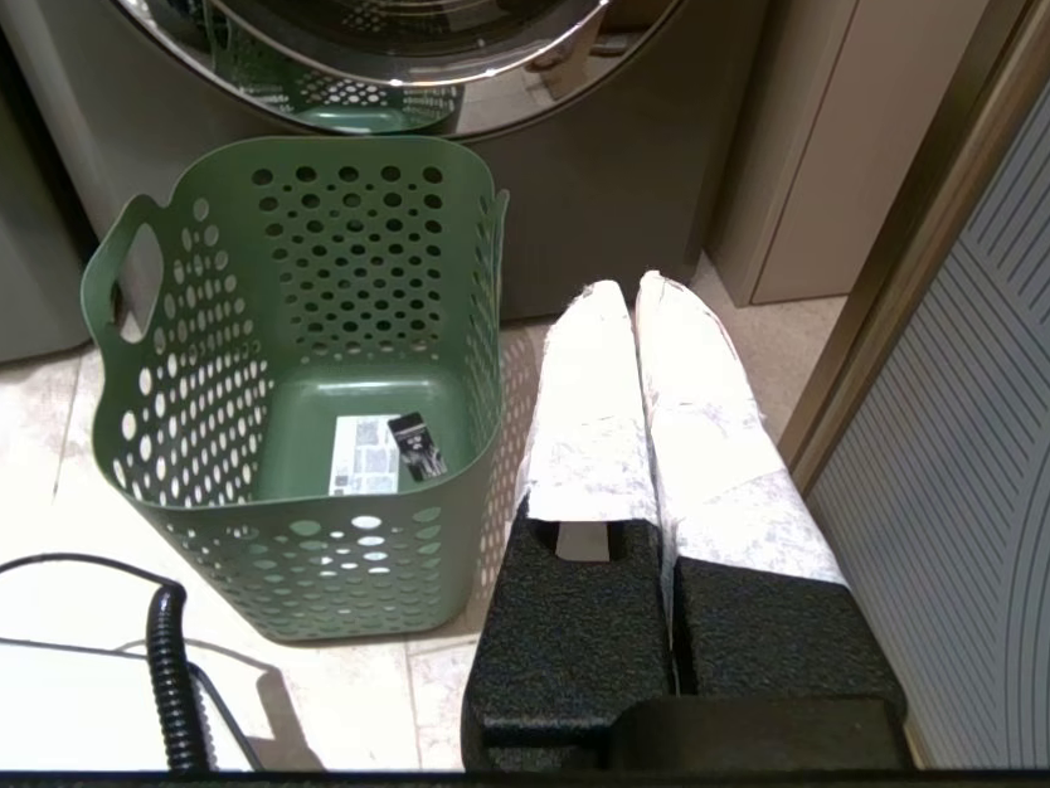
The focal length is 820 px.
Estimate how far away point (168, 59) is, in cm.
66.9
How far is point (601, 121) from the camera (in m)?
0.812
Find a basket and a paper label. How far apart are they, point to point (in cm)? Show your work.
Basket: at (297, 387), depth ≈ 90.9 cm
Paper label: at (365, 455), depth ≈ 87.2 cm
Offset across the image ≈ 11.1 cm
Depth offset = 90.9 - 87.2 = 3.7 cm
Distance = √(offset across the image² + depth offset²) = √(11.1² + 3.7²) = 11.7 cm
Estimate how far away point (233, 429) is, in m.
0.766
